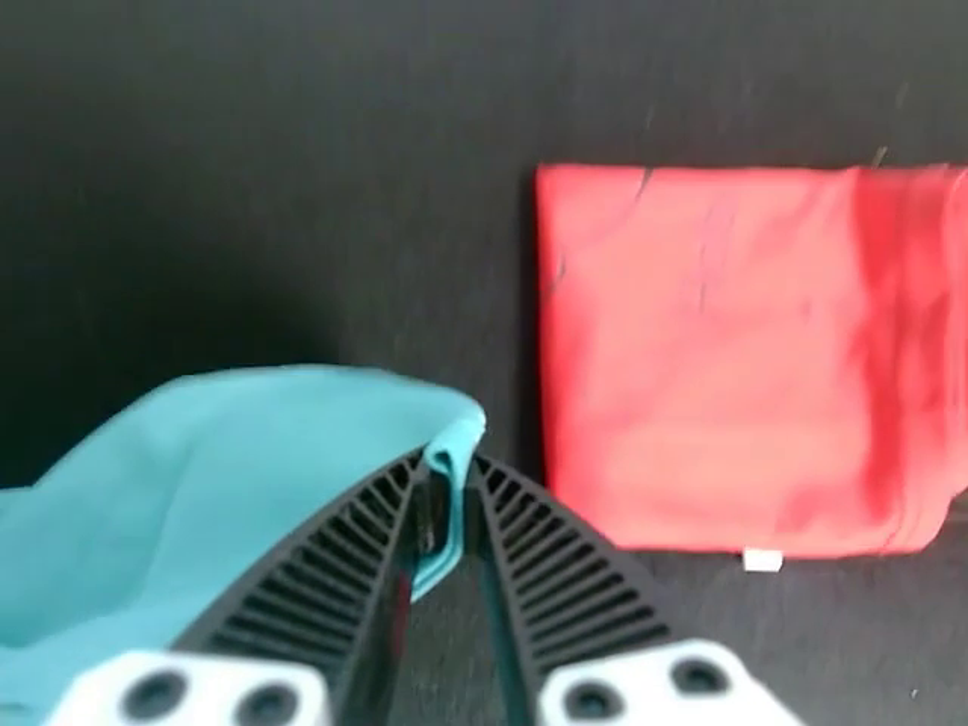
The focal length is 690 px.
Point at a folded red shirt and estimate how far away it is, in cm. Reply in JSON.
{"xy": [726, 348], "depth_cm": 26.6}
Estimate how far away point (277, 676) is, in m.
0.074
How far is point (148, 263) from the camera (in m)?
0.281
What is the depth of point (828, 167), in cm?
29.8
